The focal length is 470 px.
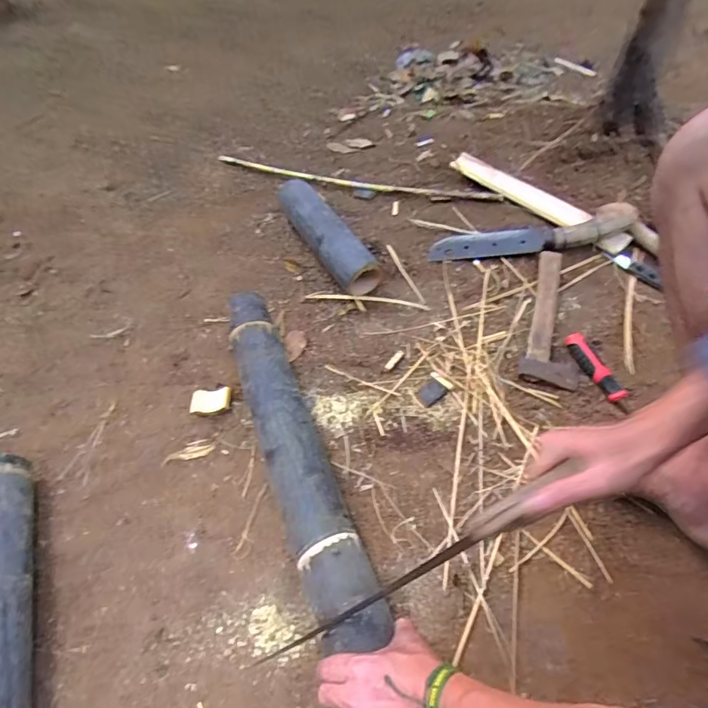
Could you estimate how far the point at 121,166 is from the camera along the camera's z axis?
4.132ft

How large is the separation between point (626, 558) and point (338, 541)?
1.185ft

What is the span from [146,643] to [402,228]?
842 millimetres

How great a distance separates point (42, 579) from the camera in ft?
1.953

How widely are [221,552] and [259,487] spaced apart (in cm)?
9.6

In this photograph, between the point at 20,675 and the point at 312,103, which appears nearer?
the point at 20,675

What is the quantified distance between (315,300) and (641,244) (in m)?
0.625

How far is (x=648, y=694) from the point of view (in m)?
0.496

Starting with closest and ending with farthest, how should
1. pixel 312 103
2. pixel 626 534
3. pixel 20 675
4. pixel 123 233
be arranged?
1. pixel 20 675
2. pixel 626 534
3. pixel 123 233
4. pixel 312 103

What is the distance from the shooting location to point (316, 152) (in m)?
1.264

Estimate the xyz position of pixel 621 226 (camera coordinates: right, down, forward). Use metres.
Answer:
(0.494, -0.235, 0.863)

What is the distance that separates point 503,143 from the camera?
3.660ft

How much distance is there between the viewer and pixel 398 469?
0.671 metres

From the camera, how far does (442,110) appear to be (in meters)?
1.319

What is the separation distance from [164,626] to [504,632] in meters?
0.399

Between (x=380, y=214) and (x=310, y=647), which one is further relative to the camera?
(x=380, y=214)

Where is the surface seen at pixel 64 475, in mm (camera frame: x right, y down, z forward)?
(-426, 178, 689)

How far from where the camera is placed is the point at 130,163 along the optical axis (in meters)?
1.274

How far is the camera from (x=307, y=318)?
2.845 ft

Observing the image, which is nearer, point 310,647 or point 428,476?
point 310,647

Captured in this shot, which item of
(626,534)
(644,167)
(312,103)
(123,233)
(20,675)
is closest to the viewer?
(20,675)

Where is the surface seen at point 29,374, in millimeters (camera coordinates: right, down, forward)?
(-567, 36, 819)

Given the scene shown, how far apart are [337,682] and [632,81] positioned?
1.153 m
